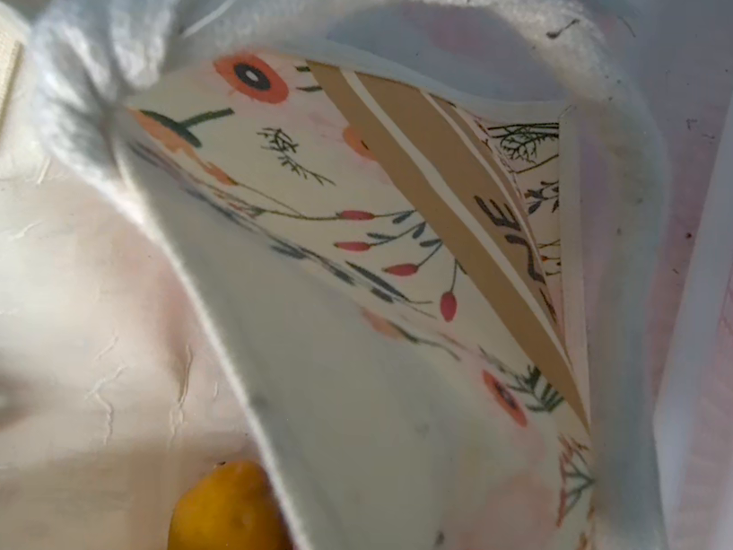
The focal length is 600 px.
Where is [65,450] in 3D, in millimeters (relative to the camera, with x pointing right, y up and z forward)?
(-141, -76, 295)

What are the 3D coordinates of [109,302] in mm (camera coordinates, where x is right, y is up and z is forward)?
(-116, -11, 281)

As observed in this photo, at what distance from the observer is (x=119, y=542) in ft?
1.025

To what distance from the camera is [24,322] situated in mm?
264

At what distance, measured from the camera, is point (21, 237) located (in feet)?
0.789

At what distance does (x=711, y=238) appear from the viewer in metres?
0.235

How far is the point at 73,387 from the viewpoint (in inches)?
11.47

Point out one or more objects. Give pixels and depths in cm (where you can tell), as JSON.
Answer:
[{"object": "white basket", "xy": [721, 231], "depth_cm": 23.5}, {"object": "tan band", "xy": [452, 192]}]

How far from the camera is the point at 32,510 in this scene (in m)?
0.282

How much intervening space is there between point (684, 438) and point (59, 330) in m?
0.261

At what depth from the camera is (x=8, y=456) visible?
0.914 feet

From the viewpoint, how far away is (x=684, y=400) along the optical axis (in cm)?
23.1
